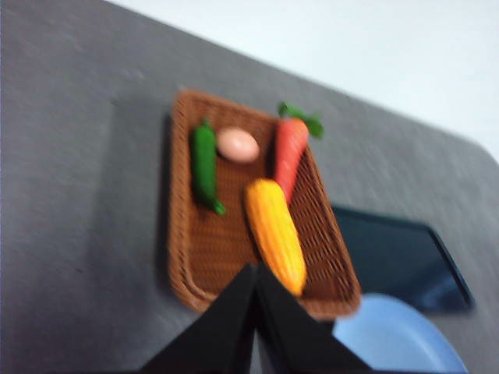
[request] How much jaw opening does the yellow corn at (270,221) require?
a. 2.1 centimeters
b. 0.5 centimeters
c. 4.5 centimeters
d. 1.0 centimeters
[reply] c.
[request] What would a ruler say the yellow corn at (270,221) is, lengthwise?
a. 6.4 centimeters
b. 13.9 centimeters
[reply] b.
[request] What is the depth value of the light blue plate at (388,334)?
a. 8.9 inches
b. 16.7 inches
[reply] b.
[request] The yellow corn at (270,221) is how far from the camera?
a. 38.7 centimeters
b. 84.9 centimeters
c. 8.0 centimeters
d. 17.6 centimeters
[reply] a.
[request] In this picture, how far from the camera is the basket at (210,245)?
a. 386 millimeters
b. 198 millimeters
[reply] a.
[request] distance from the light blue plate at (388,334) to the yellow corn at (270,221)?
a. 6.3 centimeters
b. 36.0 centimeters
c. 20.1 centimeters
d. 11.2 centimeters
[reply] c.
